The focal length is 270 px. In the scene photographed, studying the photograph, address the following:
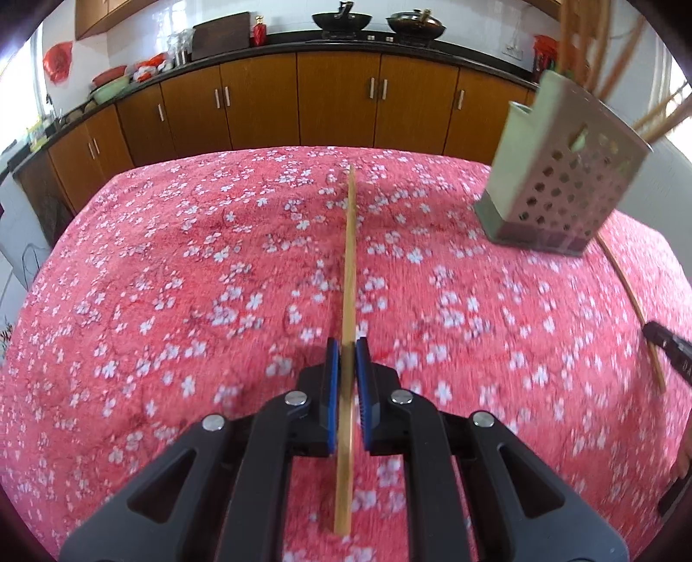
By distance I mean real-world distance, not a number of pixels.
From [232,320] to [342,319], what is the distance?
60 millimetres

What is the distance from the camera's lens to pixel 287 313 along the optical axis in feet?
0.459

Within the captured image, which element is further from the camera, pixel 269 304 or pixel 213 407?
pixel 269 304

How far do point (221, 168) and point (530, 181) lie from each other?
0.280 meters

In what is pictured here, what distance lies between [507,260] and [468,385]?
10.7cm

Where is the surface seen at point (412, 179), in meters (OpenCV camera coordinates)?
(0.064, -0.097, 0.231)

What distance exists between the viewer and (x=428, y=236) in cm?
18.4

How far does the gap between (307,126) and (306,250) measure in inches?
48.60

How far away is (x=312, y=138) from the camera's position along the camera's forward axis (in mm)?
1194

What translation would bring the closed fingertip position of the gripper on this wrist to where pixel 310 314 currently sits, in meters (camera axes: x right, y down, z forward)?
(-0.018, -0.018, 0.010)

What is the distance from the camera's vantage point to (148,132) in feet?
3.414

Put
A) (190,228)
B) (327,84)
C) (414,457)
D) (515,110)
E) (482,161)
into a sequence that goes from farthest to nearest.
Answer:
(482,161), (327,84), (190,228), (515,110), (414,457)

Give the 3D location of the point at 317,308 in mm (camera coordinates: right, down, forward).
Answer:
(-15, 14, 143)

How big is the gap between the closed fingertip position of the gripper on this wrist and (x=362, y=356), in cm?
2.8

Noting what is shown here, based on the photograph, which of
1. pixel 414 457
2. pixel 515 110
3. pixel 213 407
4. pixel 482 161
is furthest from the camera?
pixel 482 161

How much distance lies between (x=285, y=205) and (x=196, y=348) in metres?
0.125

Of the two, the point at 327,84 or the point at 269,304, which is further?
the point at 327,84

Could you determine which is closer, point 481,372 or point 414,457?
point 414,457

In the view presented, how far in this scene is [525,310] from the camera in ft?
0.476

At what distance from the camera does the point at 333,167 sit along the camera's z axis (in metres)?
0.239

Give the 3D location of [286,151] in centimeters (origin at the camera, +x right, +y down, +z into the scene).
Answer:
(-6.3, -14.4, 26.4)

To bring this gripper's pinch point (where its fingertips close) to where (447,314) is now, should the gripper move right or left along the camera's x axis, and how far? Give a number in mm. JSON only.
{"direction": "right", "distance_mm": 59}

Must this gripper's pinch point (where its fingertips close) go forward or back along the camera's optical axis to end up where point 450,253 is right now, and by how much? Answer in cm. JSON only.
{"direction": "forward", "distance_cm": 4.3}

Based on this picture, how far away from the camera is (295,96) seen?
100.7 centimetres

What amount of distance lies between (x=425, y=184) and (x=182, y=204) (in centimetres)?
22.3

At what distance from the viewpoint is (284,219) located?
0.188 m

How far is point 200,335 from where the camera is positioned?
0.420 ft
